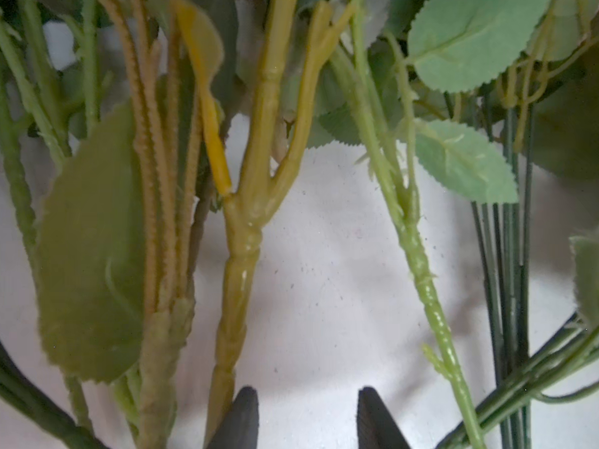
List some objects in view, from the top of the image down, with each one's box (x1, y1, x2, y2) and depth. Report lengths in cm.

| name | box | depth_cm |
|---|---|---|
| artificial flower stem | [265, 1, 354, 219] | 8.8 |
| artificial flower stem | [385, 31, 420, 225] | 10.3 |

